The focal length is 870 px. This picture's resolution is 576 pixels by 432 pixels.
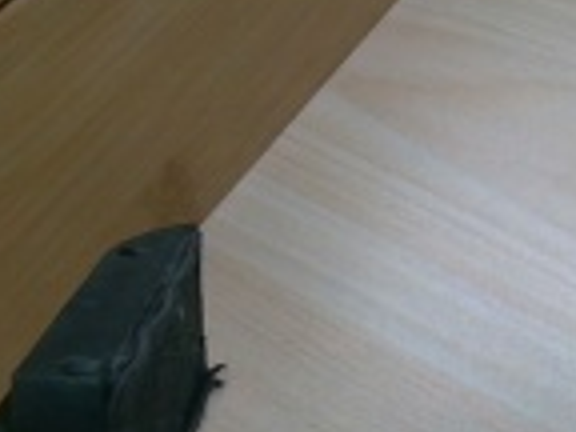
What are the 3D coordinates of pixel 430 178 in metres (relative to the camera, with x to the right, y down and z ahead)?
(0.031, -0.008, 0.188)

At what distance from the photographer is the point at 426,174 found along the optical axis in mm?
189

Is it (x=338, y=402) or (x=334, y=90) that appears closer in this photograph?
(x=338, y=402)

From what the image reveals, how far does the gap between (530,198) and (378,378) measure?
5.2cm

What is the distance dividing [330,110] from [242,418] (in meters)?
0.076

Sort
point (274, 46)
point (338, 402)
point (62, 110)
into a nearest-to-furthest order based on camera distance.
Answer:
point (62, 110) → point (338, 402) → point (274, 46)

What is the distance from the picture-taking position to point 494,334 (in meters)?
0.164

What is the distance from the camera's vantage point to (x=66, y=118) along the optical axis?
0.466ft

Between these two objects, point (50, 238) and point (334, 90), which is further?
point (334, 90)

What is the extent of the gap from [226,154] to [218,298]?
0.031 m

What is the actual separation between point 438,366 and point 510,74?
0.077 m

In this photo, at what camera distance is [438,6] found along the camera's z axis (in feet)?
0.715

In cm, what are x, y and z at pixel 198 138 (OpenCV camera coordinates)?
(-1.7, -1.5, 17.5)

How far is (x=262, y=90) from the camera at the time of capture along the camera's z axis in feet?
0.614

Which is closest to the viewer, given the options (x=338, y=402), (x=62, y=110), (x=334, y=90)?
(x=62, y=110)

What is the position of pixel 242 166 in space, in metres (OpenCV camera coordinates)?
(-0.010, -0.011, 0.193)

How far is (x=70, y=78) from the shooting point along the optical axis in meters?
0.139

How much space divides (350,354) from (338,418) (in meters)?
0.013

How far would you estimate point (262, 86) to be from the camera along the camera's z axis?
0.611ft

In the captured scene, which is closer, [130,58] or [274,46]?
[130,58]

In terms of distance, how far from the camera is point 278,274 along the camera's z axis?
0.180 m

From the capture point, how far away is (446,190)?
7.30 inches

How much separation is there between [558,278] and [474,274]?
0.017 metres
